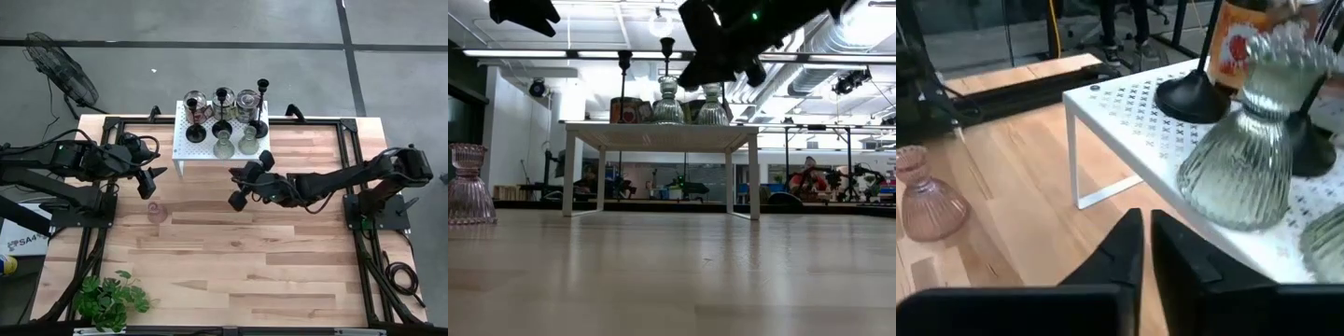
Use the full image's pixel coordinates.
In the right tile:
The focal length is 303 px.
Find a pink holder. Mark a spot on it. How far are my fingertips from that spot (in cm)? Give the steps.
Where the fingertips would meet: pixel (1151, 219), depth ~ 10.9 cm
Pink holder: pixel (924, 195), depth ~ 32.2 cm
Ahead = object depth - fingertip depth = 32.2 - 10.9 = 21.3 cm
Right of the fingertips ~ -22.4 cm
Down from the fingertips ~ 1.1 cm
Total distance = sqrt(ahead**2 + right**2 + down**2) = sqrt(21.3**2 + (-22.4)**2 + 1.1**2) = 30.9 cm
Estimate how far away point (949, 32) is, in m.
3.147
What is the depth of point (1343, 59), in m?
0.204
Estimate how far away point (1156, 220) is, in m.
0.095
